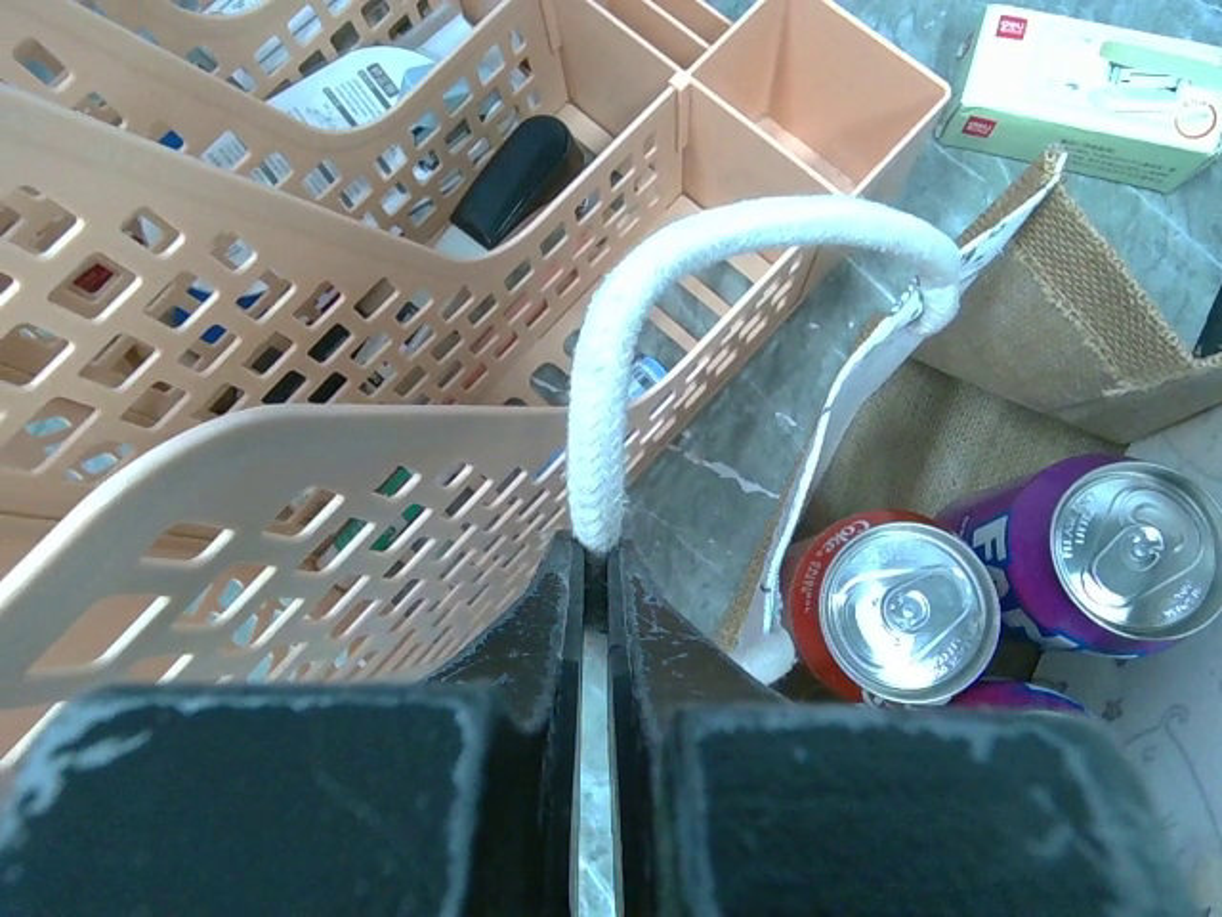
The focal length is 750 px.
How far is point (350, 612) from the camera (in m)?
0.18
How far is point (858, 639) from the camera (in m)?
0.23
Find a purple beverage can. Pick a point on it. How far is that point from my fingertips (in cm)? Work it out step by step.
Where the fingertips would meet: at (615, 558), depth ~ 14.9 cm
Purple beverage can: at (1100, 545), depth ~ 22.4 cm
Forward = object depth - fingertip depth = 22.4 - 14.9 = 7.5 cm
Right of the fingertips ~ 14.7 cm
Down from the fingertips ~ 0.6 cm
Total distance = sqrt(forward**2 + right**2 + down**2) = sqrt(7.5**2 + 14.7**2 + 0.6**2) = 16.5 cm
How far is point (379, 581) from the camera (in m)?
0.18
